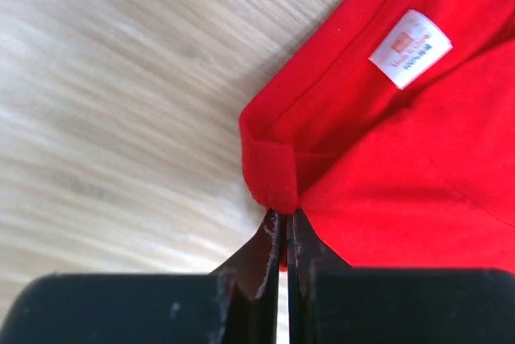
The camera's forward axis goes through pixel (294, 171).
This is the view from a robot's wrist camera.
In the camera frame (x right, y down, z forward), what are the coordinates of the white neck label if the origin is placed at the point where the gripper's fingertips meet? Use centimetres.
(5.1, -6.8, -0.8)
